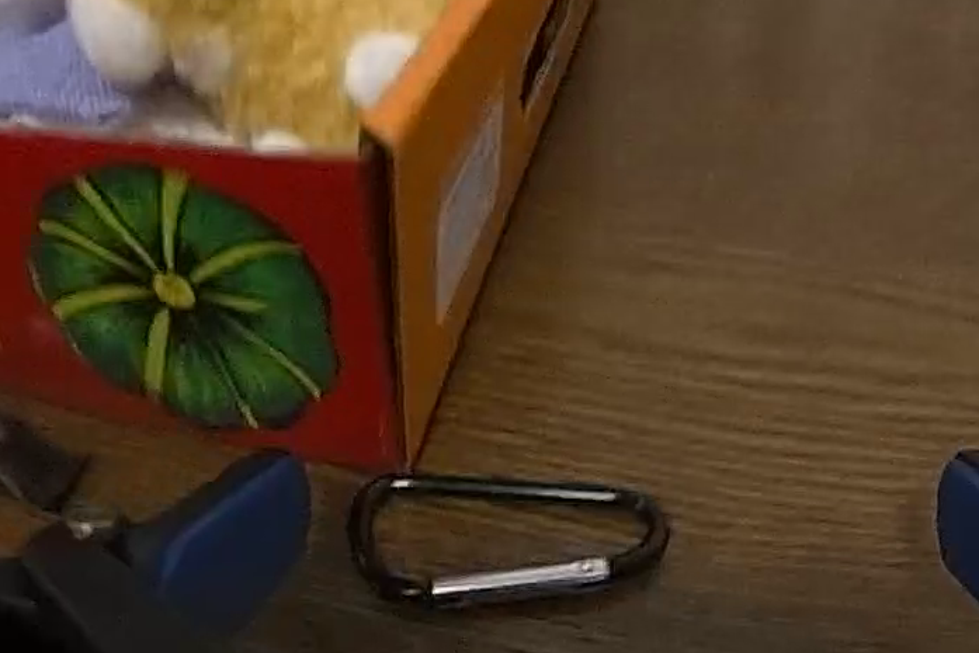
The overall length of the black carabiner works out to 5.4 cm.
